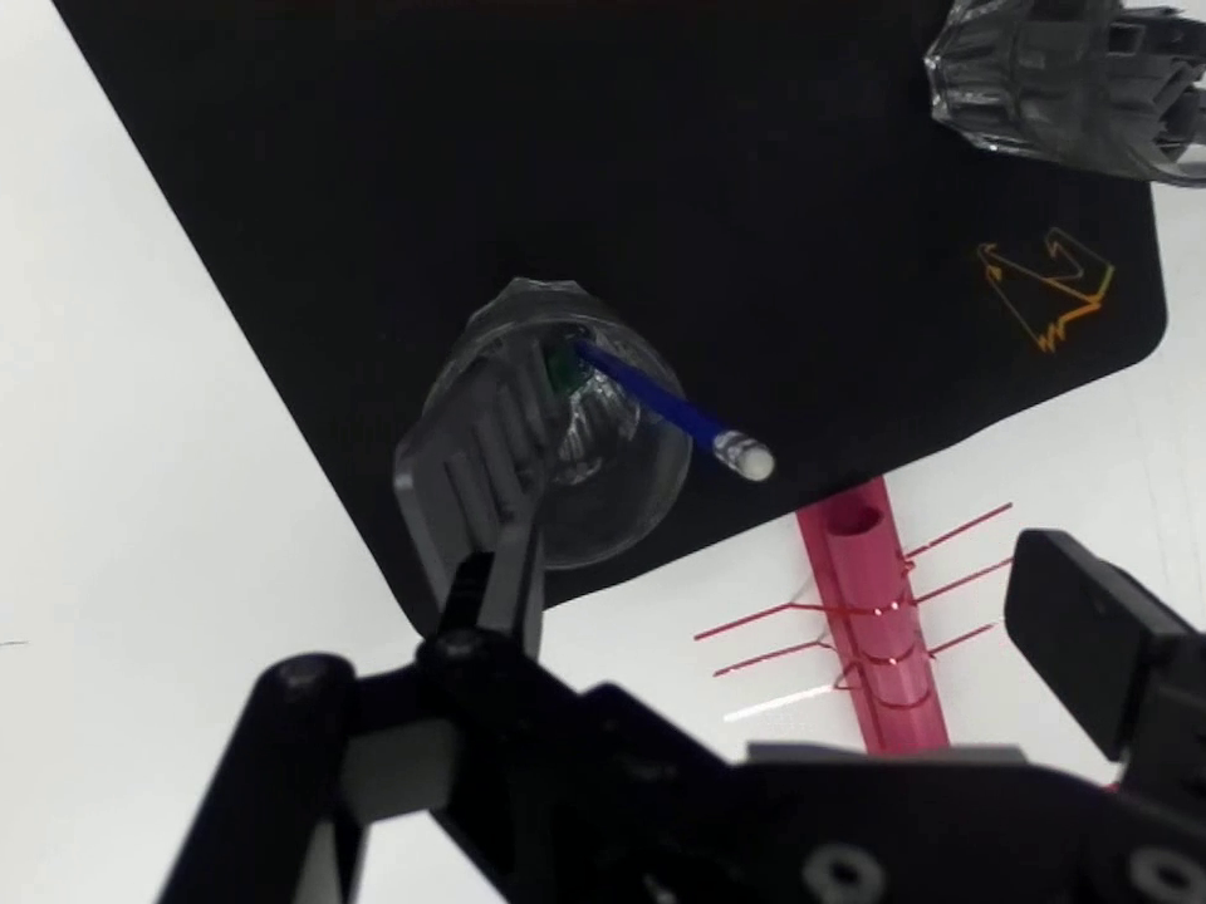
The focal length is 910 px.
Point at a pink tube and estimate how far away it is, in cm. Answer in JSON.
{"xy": [881, 628], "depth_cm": 43.3}
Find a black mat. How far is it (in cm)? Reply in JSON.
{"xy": [315, 188], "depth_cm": 35.3}
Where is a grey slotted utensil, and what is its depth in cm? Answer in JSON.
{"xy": [466, 466], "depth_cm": 24.0}
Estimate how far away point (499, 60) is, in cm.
34.3
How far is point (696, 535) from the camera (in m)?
0.427
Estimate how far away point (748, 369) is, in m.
0.399
